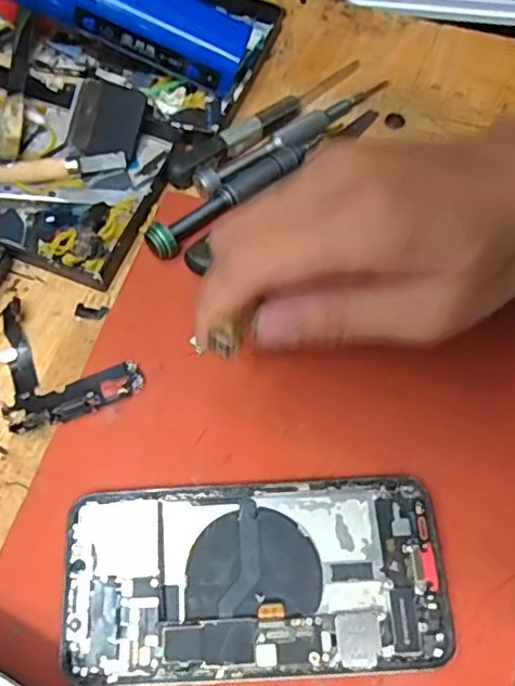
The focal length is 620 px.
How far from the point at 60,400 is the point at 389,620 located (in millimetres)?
166

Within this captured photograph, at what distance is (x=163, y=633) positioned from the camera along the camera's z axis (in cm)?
23.4

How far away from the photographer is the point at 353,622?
0.784ft

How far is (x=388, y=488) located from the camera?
25.9 centimetres

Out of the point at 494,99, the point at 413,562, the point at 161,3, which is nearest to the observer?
the point at 413,562

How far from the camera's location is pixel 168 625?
236mm

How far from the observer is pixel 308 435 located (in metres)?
0.272

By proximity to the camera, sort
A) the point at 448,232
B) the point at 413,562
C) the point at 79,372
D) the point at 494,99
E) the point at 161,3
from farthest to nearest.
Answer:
the point at 494,99 → the point at 161,3 → the point at 79,372 → the point at 413,562 → the point at 448,232

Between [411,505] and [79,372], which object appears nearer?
[411,505]

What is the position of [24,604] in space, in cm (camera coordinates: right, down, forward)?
(-9.3, 10.4, 24.4)

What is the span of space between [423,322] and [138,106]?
0.197m

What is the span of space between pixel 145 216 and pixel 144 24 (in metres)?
0.098

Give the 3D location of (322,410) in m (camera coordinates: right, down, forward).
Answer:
(0.028, 0.029, 0.274)

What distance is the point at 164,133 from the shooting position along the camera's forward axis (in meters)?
0.335

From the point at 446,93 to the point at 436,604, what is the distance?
270 mm

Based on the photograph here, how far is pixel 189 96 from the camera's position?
0.349 meters

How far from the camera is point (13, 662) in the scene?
232mm

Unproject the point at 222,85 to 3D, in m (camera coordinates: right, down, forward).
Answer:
(-0.019, -0.139, 0.338)

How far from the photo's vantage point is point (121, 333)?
296 mm

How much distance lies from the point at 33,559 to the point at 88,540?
0.084ft

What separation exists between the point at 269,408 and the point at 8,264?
0.152m

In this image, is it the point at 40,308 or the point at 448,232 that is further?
the point at 40,308

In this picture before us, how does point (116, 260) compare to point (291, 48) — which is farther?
point (291, 48)
